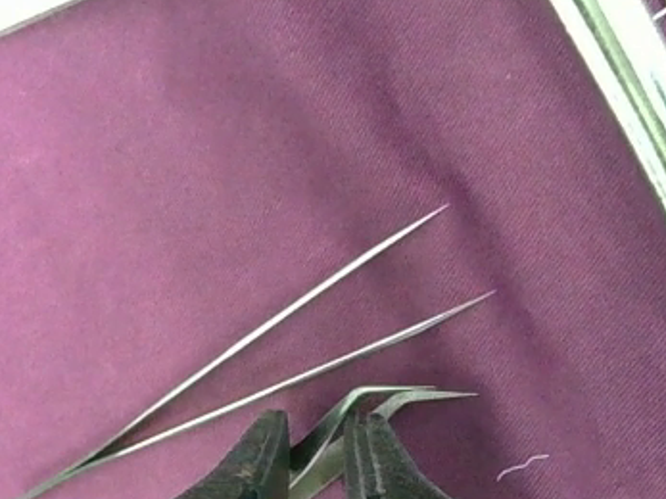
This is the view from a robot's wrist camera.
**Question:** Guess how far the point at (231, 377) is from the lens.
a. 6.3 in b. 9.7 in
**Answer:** a

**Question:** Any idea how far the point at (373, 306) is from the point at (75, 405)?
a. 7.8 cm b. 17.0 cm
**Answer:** a

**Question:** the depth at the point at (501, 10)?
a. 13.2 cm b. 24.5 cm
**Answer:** a

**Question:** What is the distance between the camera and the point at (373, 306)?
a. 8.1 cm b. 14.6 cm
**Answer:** b

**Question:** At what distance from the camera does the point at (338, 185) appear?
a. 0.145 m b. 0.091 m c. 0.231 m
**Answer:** a

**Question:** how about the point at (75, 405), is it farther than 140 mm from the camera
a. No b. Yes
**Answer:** b

